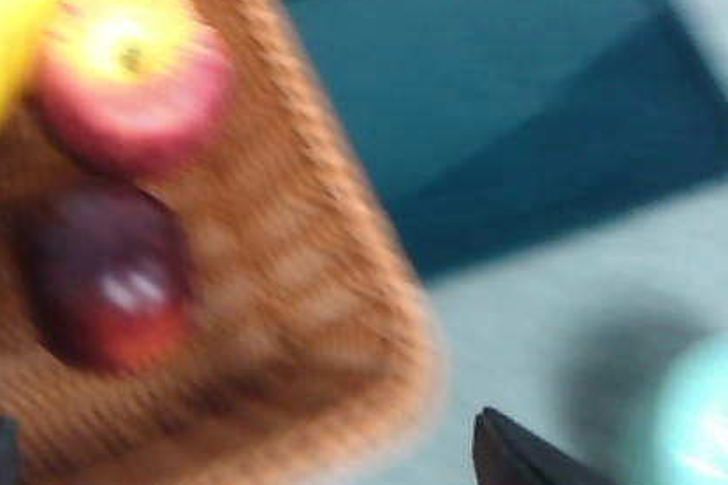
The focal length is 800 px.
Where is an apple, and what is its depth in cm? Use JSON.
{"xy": [136, 76], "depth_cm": 27.2}
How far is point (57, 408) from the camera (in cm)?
28.9
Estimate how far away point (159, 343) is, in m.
0.266
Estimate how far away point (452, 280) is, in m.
0.361
